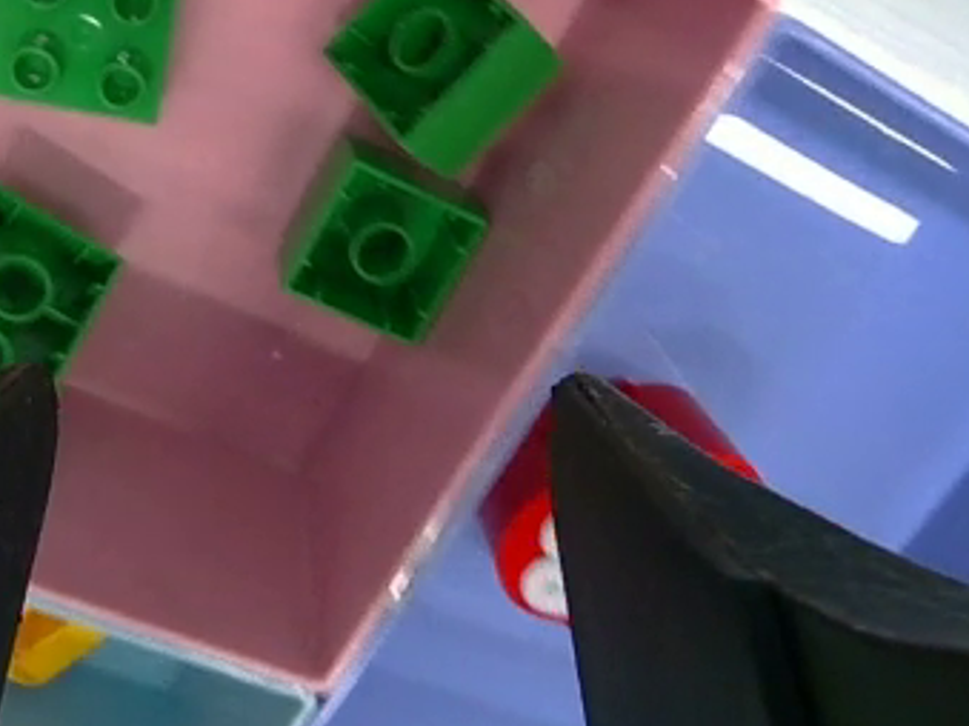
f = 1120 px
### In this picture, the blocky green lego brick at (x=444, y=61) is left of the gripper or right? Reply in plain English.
Right, as far as I can tell.

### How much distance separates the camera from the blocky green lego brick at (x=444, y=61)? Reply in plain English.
Somewhere near 21.2 centimetres.

